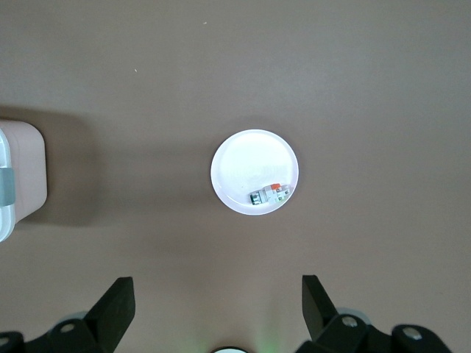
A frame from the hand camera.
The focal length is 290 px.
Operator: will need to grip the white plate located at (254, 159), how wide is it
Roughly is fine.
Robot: 19 cm
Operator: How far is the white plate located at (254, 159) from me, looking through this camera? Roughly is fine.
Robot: 61 cm
